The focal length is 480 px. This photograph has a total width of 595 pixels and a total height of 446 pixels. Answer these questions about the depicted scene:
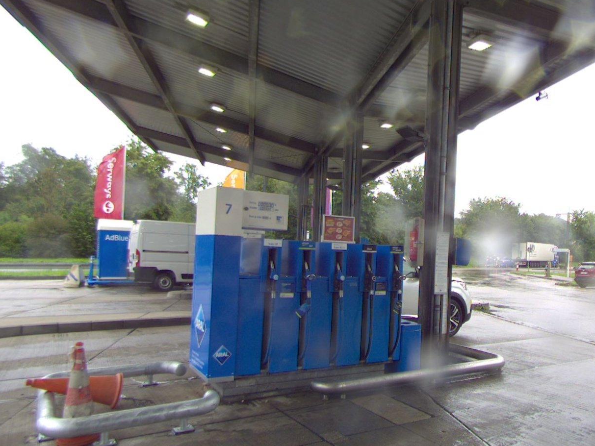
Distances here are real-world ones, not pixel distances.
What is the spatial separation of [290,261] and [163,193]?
40.6m

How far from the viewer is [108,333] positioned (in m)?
8.40

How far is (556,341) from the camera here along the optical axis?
7518 millimetres

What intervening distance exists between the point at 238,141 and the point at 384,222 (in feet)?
133

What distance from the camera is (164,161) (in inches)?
1843

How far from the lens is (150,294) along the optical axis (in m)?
15.4

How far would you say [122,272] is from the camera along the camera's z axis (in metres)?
19.9

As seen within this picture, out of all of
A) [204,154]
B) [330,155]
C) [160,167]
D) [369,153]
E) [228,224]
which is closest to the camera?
[228,224]

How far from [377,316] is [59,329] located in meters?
5.97

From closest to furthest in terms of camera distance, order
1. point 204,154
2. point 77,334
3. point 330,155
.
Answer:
point 77,334
point 330,155
point 204,154

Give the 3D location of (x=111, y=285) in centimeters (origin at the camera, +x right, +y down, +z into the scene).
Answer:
(-707, 236, 1945)

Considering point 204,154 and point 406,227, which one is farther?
point 204,154

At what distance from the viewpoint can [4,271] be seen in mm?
23057

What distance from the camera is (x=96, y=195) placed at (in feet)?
90.0

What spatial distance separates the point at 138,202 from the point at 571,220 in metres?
64.6

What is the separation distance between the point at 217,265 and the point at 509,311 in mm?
9443

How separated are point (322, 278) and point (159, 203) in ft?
133

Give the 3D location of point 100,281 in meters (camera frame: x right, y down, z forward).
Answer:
(-7.46, 2.16, 19.44)

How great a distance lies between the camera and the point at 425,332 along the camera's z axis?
6176 millimetres

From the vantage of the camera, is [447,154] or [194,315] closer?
[194,315]

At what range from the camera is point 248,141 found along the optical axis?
730 inches

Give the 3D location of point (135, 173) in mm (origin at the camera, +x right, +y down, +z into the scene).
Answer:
(-14422, -4237, 46070)
